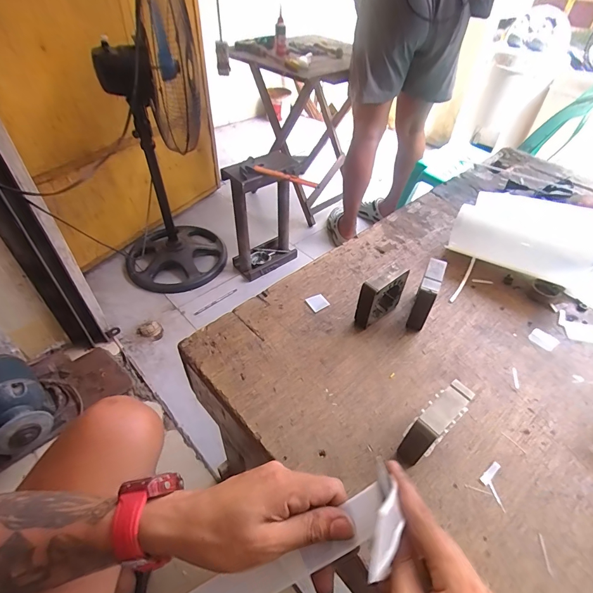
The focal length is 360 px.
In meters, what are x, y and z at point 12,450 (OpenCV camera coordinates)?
(-0.598, 0.325, 0.751)

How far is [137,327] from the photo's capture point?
4.389 feet

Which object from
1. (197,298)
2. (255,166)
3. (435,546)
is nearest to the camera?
(435,546)

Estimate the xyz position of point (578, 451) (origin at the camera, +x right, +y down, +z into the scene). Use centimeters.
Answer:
(31.2, 17.2, 39.5)

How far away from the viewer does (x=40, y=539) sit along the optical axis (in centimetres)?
28.4

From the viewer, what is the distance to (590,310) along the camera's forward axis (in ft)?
1.765

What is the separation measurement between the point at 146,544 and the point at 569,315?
1.970 ft

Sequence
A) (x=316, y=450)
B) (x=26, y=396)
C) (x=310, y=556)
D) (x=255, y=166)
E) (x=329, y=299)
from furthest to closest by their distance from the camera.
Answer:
(x=255, y=166) → (x=26, y=396) → (x=329, y=299) → (x=316, y=450) → (x=310, y=556)

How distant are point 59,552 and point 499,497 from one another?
39.7cm

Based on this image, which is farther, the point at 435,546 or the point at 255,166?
the point at 255,166

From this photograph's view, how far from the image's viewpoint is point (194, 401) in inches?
43.91

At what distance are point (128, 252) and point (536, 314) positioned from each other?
5.154ft

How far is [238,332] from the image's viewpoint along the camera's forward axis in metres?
0.491

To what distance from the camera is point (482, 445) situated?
394 mm

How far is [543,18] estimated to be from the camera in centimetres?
203.4

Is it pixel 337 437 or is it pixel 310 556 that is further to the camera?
pixel 337 437

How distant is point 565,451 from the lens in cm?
39.5

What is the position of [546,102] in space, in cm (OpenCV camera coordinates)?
(150.1, -116.6, 214.1)

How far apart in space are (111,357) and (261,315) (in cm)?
75.2

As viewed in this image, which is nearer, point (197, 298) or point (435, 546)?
point (435, 546)

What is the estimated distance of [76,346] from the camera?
42.47 inches

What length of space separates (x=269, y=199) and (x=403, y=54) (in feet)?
3.162

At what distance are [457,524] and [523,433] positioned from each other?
0.141m
